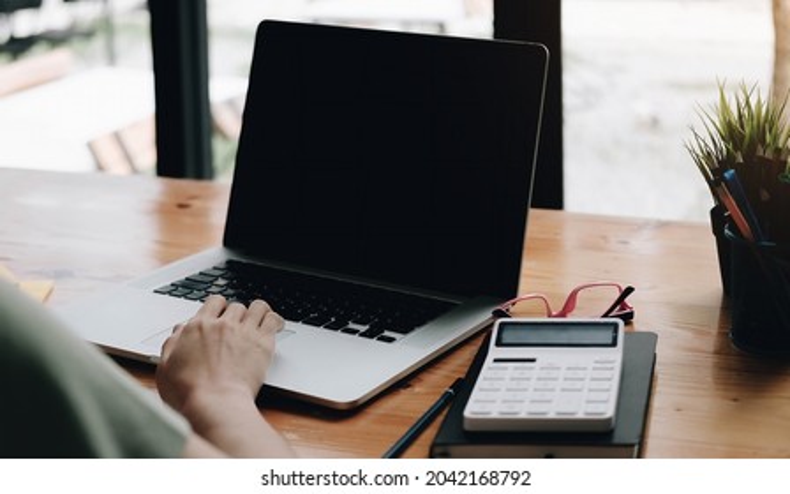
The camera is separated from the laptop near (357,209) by 6.4 feet.
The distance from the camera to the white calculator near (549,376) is 5.4 feet.
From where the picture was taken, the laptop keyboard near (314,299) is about 6.1 feet away.
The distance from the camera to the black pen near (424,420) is 5.4 feet.
